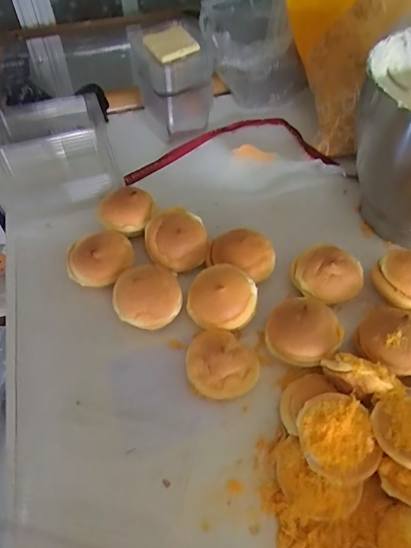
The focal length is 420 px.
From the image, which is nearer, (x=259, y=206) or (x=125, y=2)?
(x=259, y=206)

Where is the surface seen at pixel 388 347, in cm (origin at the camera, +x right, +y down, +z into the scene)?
(19.6, 7.9, 45.4)

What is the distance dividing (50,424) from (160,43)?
58.6 cm

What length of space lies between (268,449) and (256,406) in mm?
48

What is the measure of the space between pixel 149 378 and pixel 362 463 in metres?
0.241

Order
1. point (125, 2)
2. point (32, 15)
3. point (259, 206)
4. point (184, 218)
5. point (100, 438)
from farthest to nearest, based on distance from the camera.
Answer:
1. point (32, 15)
2. point (125, 2)
3. point (259, 206)
4. point (184, 218)
5. point (100, 438)

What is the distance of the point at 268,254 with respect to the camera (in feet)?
1.815

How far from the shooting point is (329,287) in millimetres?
524

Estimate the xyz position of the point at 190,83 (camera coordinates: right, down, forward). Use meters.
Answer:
(-0.025, -0.316, 0.703)

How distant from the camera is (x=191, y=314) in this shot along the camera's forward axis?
0.521 metres

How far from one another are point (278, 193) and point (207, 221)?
12.6 cm

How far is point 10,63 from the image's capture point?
102.6 centimetres

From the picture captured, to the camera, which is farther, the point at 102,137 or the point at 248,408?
the point at 102,137

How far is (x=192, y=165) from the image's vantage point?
2.395 feet

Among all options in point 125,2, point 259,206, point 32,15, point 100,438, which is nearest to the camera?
point 100,438

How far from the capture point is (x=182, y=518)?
407mm

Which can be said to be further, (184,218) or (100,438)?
(184,218)

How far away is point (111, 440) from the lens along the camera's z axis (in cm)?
45.3

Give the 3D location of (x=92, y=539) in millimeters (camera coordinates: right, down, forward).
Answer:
(-105, 247, 394)

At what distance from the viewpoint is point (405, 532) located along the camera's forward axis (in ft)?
1.233

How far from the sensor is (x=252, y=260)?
0.546 m

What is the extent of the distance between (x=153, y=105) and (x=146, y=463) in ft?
2.040

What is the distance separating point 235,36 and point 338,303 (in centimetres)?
59.4
